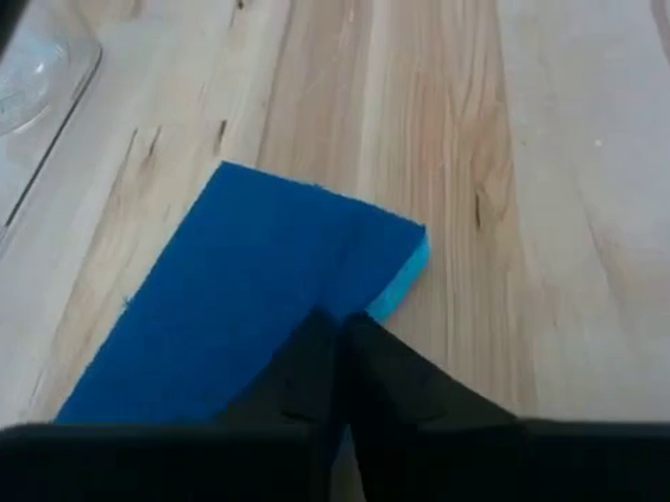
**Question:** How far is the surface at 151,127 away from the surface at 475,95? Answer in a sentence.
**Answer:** Between the surface at 151,127 and the surface at 475,95, the distance is 10 centimetres.

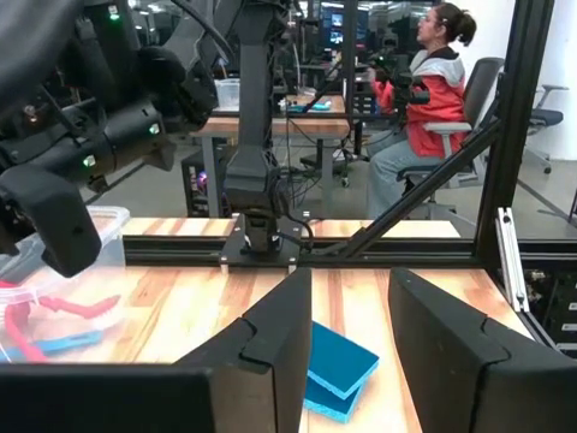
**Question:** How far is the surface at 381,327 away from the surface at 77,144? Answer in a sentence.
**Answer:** Between the surface at 381,327 and the surface at 77,144, the distance is 39 centimetres.

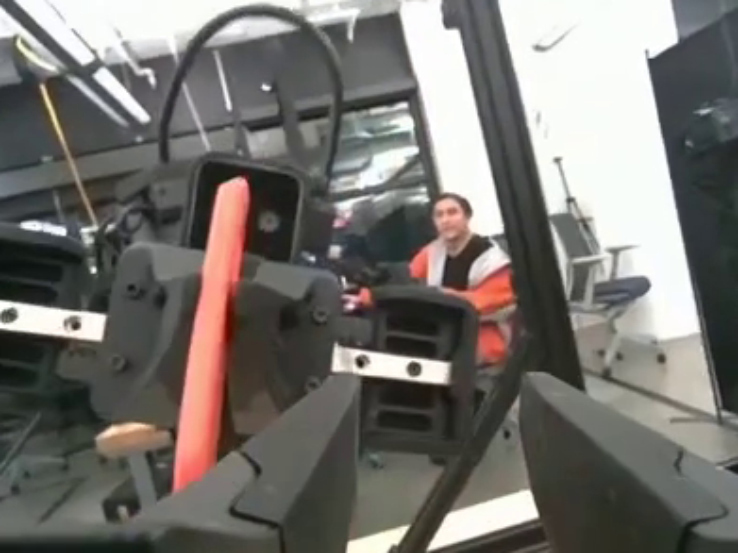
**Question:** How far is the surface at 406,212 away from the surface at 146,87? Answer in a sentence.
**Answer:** Between the surface at 406,212 and the surface at 146,87, the distance is 201 centimetres.

